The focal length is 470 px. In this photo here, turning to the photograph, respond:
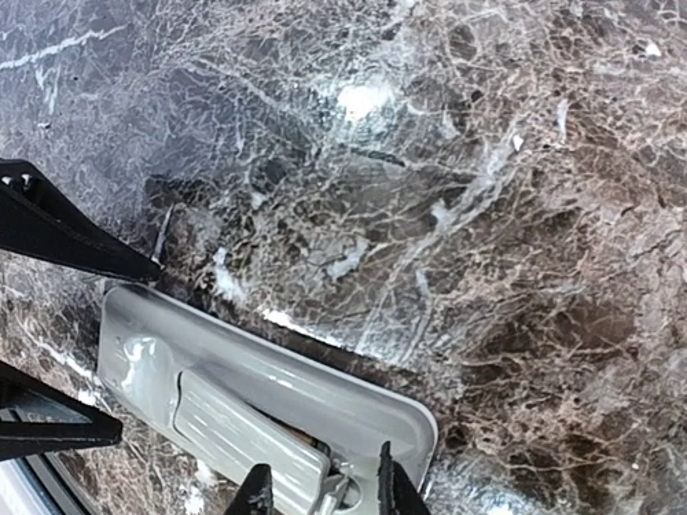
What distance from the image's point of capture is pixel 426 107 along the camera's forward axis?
4.86 inches

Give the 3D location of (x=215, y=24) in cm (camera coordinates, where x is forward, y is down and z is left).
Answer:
(15.8, -8.8, 4.8)

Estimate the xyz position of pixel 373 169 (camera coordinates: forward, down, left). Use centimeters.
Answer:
(13.1, -2.5, -0.8)

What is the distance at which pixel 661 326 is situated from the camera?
9.7 centimetres

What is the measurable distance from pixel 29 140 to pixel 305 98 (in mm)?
195

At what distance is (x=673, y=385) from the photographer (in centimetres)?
9.6

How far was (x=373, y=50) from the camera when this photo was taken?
130mm

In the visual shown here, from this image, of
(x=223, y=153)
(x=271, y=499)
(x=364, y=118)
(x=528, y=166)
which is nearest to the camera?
(x=271, y=499)

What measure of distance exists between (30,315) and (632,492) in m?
0.292

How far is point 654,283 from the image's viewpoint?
9.8cm

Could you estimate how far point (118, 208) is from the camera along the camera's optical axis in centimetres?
18.5

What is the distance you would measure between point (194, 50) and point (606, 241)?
155mm

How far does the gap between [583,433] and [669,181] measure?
6.7 cm

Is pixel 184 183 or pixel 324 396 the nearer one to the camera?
pixel 324 396

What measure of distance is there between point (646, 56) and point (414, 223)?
0.078 m

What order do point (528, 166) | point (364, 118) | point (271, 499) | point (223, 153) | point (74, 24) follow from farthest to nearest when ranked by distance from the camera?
point (74, 24) > point (223, 153) > point (364, 118) > point (528, 166) > point (271, 499)

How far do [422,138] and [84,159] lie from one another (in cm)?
16.4

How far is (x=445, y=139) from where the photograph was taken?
12.1 cm

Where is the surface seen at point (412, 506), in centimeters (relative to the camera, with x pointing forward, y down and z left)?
(7.5, 4.4, -1.3)

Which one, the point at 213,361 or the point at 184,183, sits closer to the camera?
the point at 213,361

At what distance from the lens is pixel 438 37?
120 millimetres

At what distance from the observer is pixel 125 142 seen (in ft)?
0.598
